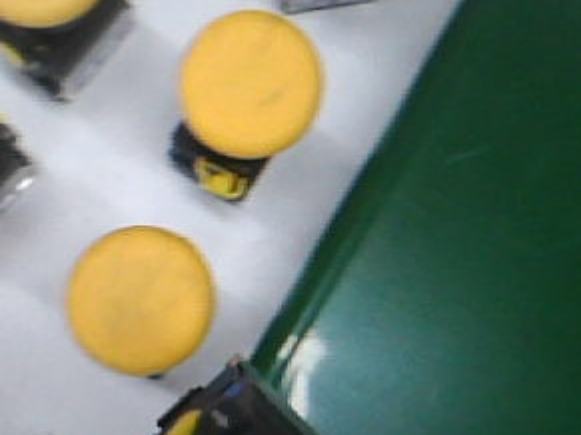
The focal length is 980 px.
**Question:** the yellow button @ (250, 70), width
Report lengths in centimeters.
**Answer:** Maybe 3.6 cm.

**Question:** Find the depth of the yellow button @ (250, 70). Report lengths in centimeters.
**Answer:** 25.3 cm from the camera.

